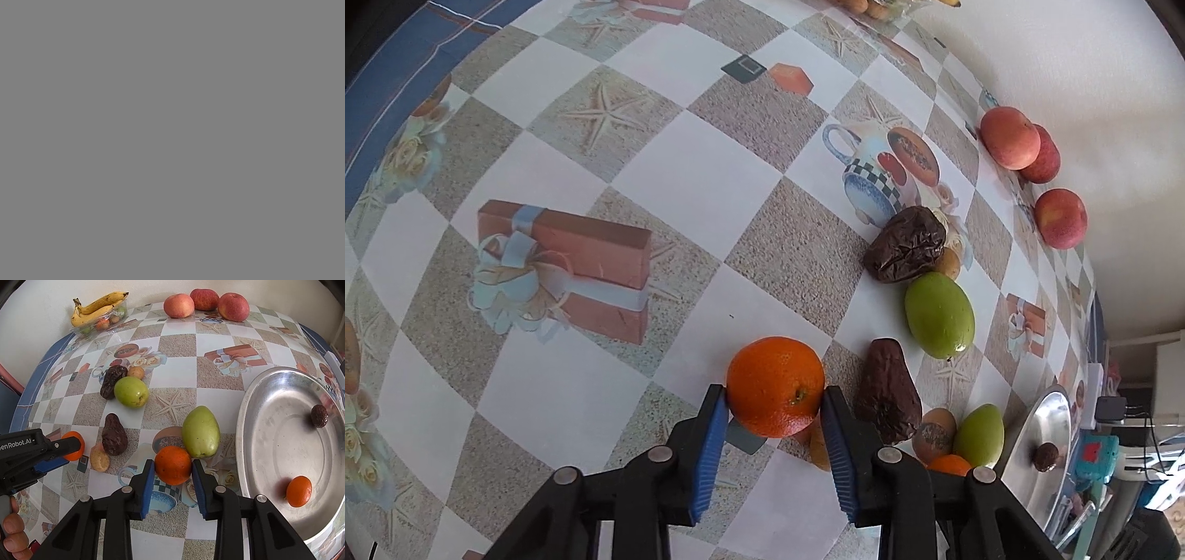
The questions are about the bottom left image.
From this vantage point, how far off is the spot at (173, 344)? I need it in mm. Number only.
221
Need depth of the small tan ball at (136, 372) from the camera. I need it in mm. Number only.
183
Compute the depth of the dark wrinkled fruit at (114, 435) in camera coordinates. I need it in mm. Number only.
140
How far is the table at (179, 362) from me, looking through this camera? I need it in mm. Number only.
204
Please compare the round green fruit at (131, 392) and the long green fruit at (201, 431) and say which is nearer to the camera.
long green fruit
Estimate the distance from the camera to the small tan fruit at (100, 459). I need it in mm. Number only.
141
If you measured straight from the dark wrinkled fruit at (114, 435) to the small tan ball at (136, 372) with a ruler, what would you get? I need it in mm. Number only.
94
Depth to the spot at (283, 434), please. I need it in mm. Number only.
137
